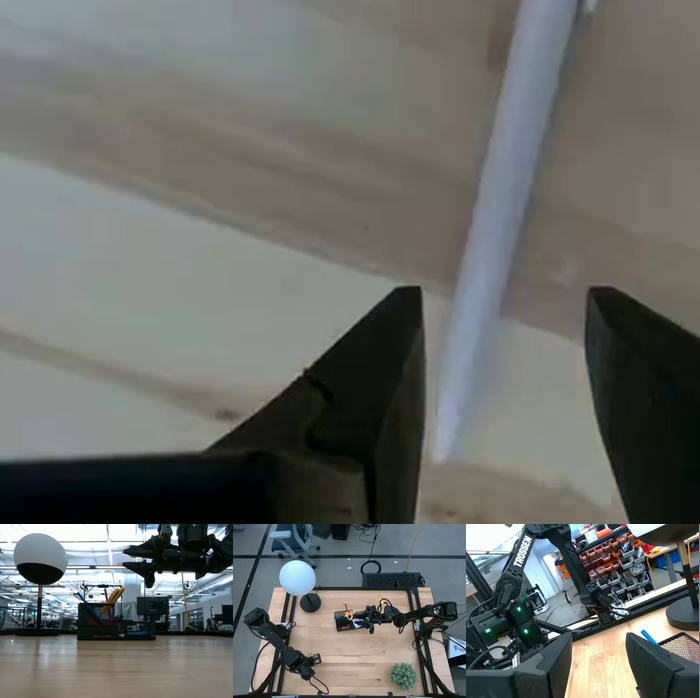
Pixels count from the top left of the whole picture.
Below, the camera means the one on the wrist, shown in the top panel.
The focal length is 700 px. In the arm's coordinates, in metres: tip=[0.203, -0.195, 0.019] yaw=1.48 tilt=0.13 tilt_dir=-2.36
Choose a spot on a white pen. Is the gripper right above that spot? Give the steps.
White pen: pixel (536, 74)
Where the gripper would land: (510, 247)
Error right in the image ≈ 0.005 m
Error up in the image ≈ 0.034 m
Image right, in the arm's axes = (cos(yaw), sin(yaw)) = (cos(1.48), sin(1.48)) = (0.091, 0.996)
Image up, in the arm's axes = (-sin(yaw), cos(yaw)) = (-0.996, 0.091)
Move = error right × image right + error up × image up = 0.005 × (0.091, 0.996) + 0.034 × (-0.996, 0.091) = (-0.033, 0.008) m
Goal = tip + move = (0.203, -0.195) + (-0.033, 0.008) = (0.170, -0.187) m
Length of the move = √((-0.033)² + 0.008²) = 0.034 m
Lined up (within 0.02 m)? 0.034 ≥ 0.02, so no
